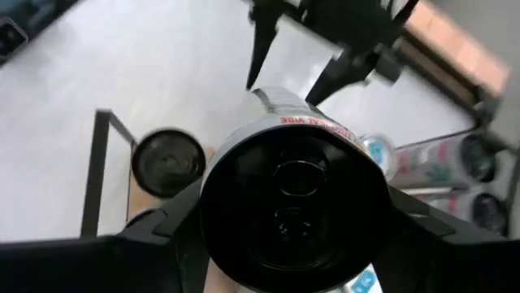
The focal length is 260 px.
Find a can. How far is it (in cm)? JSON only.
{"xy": [452, 162], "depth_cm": 28.5}
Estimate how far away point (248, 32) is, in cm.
47.6
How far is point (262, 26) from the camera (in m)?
0.235
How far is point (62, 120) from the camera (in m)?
0.367
